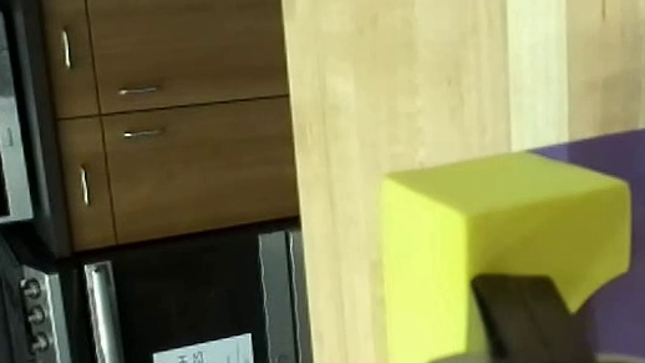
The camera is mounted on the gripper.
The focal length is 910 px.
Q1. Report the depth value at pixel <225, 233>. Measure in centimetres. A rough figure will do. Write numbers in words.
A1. two hundred fifty-seven centimetres

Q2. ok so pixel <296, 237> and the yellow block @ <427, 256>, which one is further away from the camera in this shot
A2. pixel <296, 237>

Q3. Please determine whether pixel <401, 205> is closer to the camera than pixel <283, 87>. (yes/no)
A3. yes

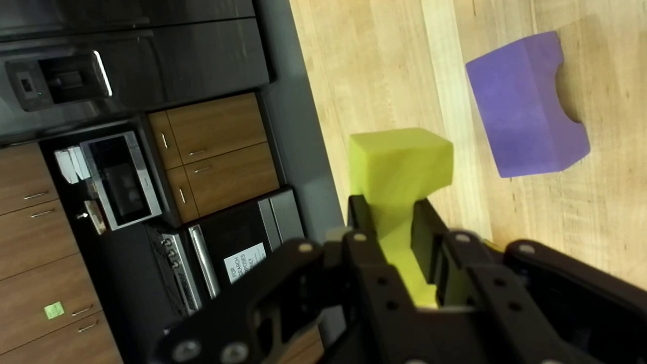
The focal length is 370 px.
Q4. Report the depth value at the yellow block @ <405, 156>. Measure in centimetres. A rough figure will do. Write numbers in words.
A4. fifteen centimetres

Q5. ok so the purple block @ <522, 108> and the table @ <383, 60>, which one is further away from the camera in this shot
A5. the table

